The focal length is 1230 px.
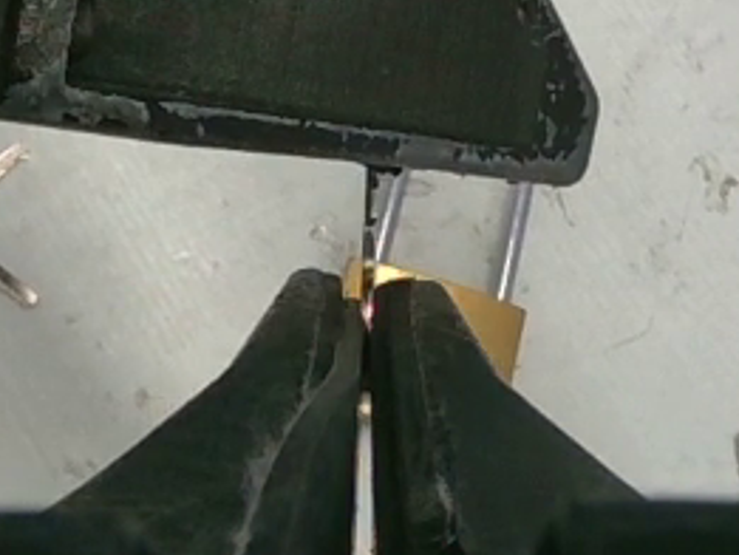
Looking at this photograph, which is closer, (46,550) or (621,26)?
(46,550)

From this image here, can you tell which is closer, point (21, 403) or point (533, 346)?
point (21, 403)

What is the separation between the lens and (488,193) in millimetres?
396

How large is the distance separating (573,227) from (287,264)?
0.095m

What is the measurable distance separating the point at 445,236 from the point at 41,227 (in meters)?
0.123

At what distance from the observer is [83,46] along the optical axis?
4.39 inches

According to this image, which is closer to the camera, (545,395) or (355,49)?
(355,49)

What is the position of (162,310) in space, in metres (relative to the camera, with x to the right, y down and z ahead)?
(-0.060, 0.009, 0.365)

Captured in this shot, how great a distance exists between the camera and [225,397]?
102 millimetres

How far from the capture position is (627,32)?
422 millimetres

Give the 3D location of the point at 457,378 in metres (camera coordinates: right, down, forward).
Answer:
(0.008, 0.008, 0.107)

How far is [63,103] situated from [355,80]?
0.035 metres

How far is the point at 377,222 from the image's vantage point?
379mm

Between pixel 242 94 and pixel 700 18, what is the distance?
0.342 m

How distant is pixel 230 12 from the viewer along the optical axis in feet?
0.396

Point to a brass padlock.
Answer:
[496,329]

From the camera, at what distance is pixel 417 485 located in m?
0.088

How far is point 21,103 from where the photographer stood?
0.345ft
